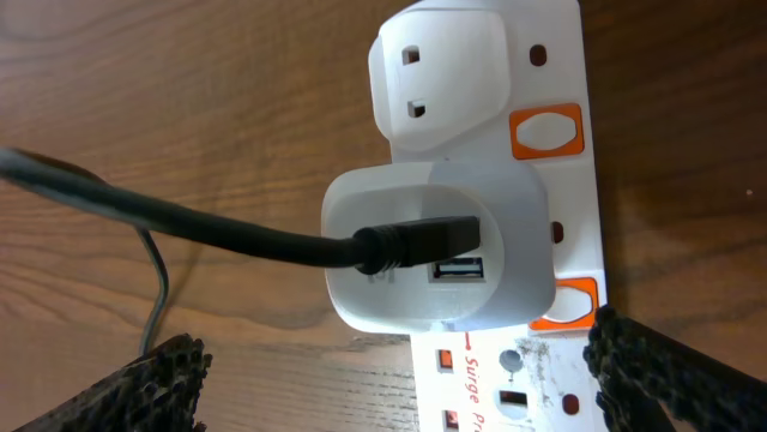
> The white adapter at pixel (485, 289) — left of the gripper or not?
No
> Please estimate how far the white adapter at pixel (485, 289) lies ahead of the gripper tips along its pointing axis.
0.7 cm
